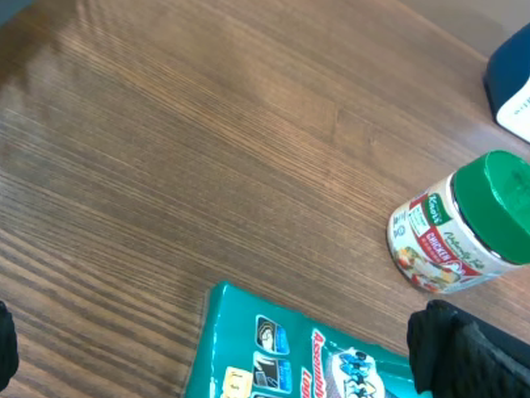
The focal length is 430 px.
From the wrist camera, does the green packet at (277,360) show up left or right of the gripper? Right
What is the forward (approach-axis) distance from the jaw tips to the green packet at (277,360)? Approx. 3 inches
